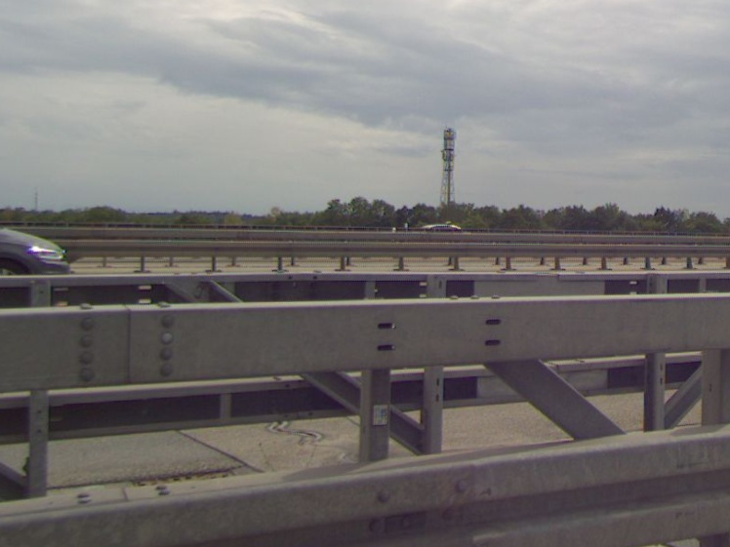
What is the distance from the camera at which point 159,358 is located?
9.71m

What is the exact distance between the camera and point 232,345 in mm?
10515

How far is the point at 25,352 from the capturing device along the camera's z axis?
10.1m

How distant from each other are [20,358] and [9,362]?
1.05 feet

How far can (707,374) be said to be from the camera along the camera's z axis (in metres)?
5.47

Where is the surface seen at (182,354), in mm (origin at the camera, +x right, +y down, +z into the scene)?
(-1649, 726, 9924)

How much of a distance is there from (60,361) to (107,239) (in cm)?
1058

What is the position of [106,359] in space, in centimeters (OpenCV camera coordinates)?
(-227, 74, 973)

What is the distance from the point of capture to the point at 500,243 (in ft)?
73.9

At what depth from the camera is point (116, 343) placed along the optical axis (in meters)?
10.6

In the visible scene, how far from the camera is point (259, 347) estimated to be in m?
10.3

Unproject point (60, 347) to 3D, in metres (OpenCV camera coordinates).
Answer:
(-2.83, 0.66, 10.30)

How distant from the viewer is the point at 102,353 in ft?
33.2

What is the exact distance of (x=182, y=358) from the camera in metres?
9.80
